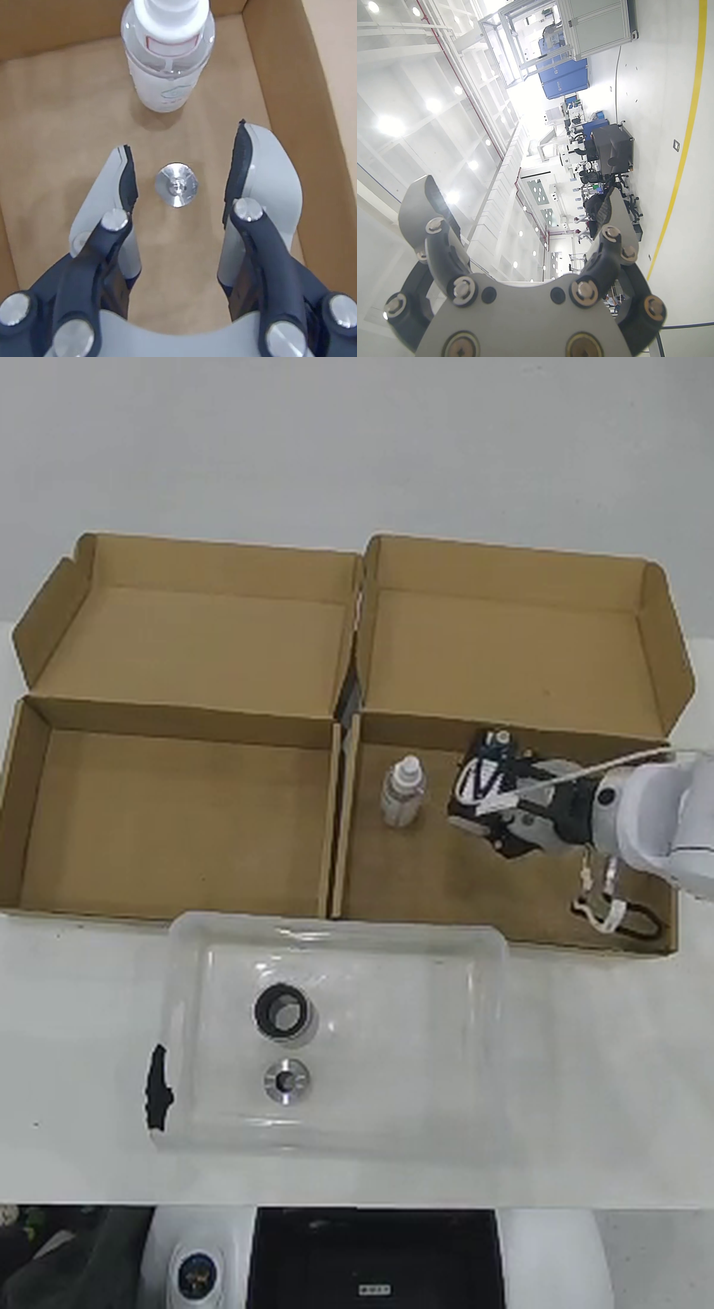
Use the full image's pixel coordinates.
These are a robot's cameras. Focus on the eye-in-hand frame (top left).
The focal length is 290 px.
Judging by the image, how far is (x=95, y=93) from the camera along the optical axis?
206 mm

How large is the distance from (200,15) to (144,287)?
0.609 feet

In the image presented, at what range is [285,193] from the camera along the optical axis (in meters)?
0.099

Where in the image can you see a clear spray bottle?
[169, 41]

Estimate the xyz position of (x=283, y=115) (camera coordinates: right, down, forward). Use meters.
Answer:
(0.075, -0.045, 0.195)

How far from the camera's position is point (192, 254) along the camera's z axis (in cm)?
21.6

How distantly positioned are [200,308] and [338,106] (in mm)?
169

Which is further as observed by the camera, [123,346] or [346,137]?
[346,137]

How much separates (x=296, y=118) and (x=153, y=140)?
10.2cm

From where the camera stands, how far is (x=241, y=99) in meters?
0.212

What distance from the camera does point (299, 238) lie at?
0.728 feet

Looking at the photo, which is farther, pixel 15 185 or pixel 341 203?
pixel 15 185

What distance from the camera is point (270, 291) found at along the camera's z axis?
0.228 ft

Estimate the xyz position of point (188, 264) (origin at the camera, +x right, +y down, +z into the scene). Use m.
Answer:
(0.007, 0.063, 0.216)

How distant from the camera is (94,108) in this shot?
206 mm

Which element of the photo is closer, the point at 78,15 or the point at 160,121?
the point at 78,15

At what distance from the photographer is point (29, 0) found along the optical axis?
0.147 m

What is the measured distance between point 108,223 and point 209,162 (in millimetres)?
134
